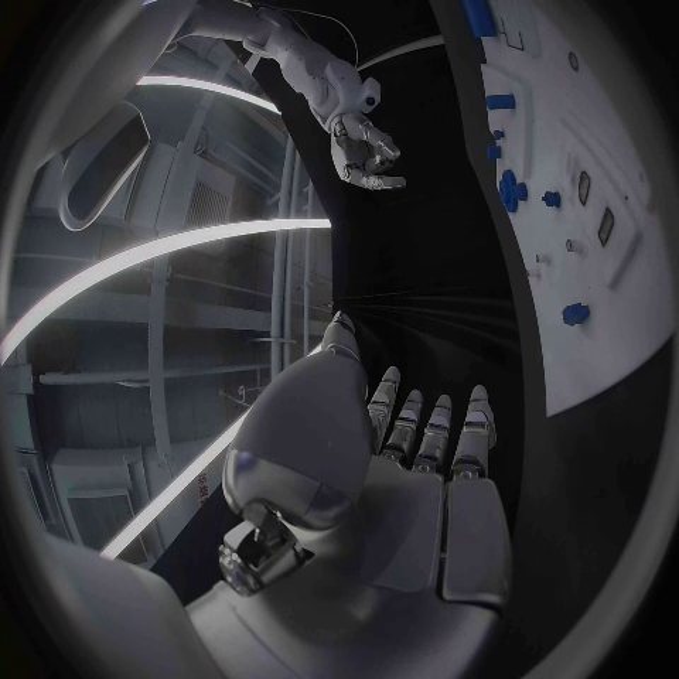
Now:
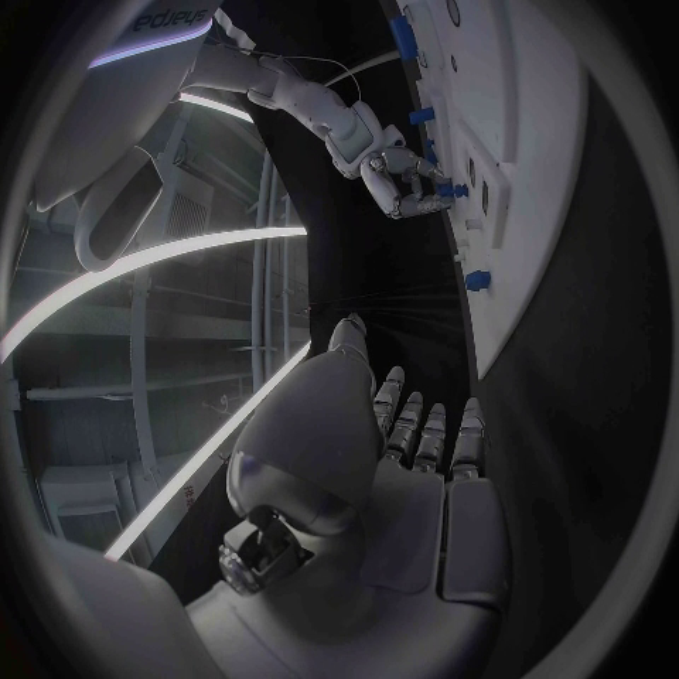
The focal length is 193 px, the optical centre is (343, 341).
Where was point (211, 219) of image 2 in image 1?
[232, 209]
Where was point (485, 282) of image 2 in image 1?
[582, 317]
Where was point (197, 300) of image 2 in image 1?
[217, 290]
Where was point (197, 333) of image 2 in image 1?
[216, 322]
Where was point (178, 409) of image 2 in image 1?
[195, 397]
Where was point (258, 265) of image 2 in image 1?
[279, 256]
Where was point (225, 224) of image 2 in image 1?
[247, 214]
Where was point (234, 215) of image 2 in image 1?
[255, 205]
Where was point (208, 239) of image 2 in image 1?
[229, 229]
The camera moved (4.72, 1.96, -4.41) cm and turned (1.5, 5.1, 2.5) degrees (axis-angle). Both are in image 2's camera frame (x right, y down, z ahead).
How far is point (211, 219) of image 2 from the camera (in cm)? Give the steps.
In image 1: (232, 209)
Lens distortion: too large to triangulate
Depth ≈ 198.6 cm
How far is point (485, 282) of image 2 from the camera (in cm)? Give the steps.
In image 1: (582, 317)
Lens distortion: too large to triangulate
Depth ≈ 13.4 cm
